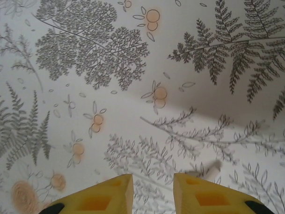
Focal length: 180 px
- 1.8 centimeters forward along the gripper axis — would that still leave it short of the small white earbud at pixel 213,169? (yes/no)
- Yes
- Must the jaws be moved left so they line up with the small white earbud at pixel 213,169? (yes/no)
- No
